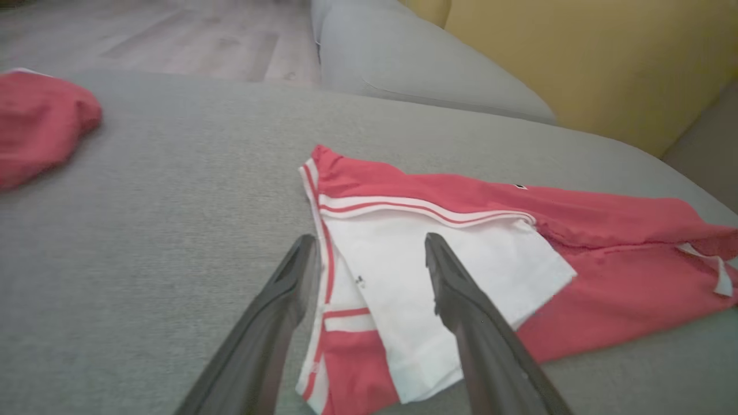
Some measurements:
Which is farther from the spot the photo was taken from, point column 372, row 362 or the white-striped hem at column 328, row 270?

the white-striped hem at column 328, row 270

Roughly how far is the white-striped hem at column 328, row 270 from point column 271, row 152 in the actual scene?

135 millimetres

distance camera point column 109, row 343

131 millimetres

